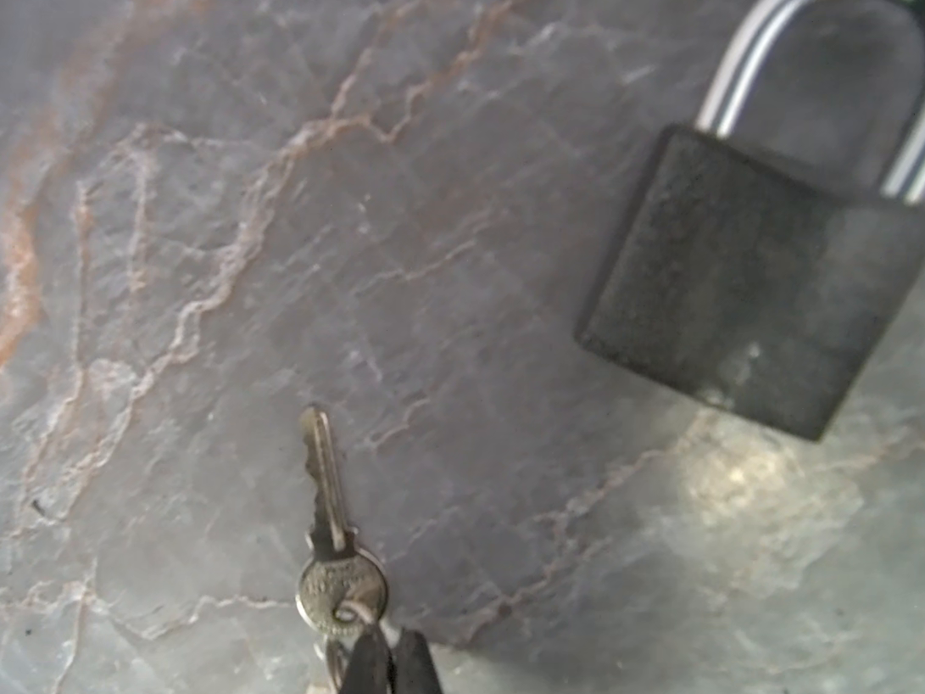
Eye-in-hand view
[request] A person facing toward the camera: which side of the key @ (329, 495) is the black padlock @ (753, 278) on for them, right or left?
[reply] left
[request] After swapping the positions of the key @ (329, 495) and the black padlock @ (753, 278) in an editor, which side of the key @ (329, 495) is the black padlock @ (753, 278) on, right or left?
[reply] left
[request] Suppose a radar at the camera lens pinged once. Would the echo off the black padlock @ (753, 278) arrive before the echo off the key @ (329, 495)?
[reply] yes
